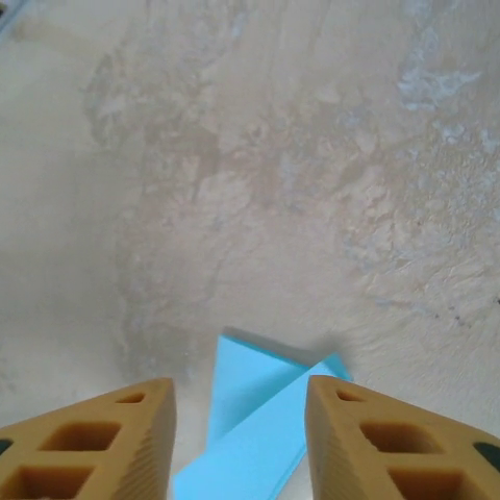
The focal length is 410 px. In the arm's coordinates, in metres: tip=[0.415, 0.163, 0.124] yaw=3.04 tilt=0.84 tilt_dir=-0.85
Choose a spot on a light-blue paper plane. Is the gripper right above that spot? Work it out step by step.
Light-blue paper plane: at (256, 438)
Going straight down, the gripper lands at: (403, 336)
Error right in the picture ≈ -0.079 m
Error up in the picture ≈ -0.062 m
Picture right, in the arm's axes = (cos(yaw), sin(yaw)) = (cos(3.04), sin(3.04)) = (-0.995, 0.101)
Picture up, in the arm's axes = (-sin(yaw), cos(yaw)) = (-0.101, -0.995)
Move = error right · picture right + error up · picture up = -0.079 · (-0.995, 0.101) + (-0.062) · (-0.101, -0.995) = (0.085, 0.054) m
Goal = tip + move = (0.415, 0.163) + (0.085, 0.054) = (0.500, 0.217) m
Distance to move = √(0.085² + 0.054²) = 0.101 m
Lined up (within 0.02 m)? 0.101 ≥ 0.02, so no
